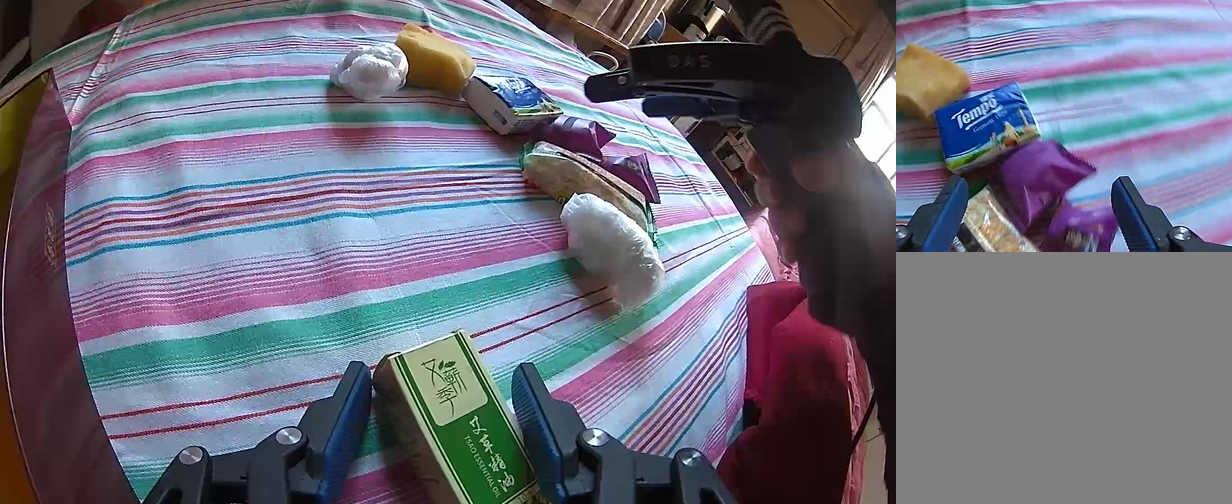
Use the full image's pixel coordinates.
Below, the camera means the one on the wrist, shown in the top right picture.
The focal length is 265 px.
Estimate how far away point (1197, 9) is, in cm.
29.3
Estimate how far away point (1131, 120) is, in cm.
21.9
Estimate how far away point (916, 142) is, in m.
0.216
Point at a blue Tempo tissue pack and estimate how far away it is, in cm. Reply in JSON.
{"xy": [989, 125], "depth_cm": 19.3}
